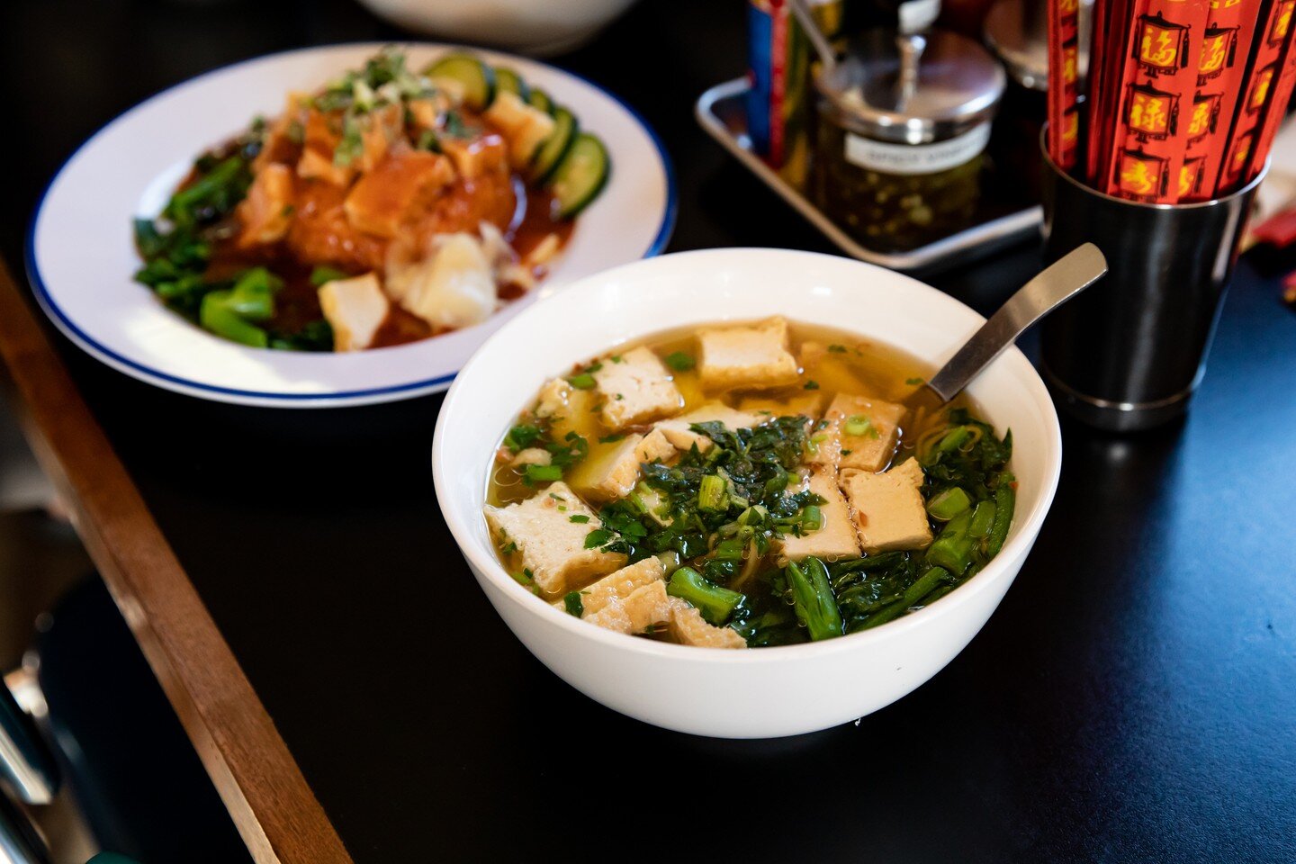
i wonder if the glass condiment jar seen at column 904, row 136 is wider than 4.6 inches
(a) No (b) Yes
a
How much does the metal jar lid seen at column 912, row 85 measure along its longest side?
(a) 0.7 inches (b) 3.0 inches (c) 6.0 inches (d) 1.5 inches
b
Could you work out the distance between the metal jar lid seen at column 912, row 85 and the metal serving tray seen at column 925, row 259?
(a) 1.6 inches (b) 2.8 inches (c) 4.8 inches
b
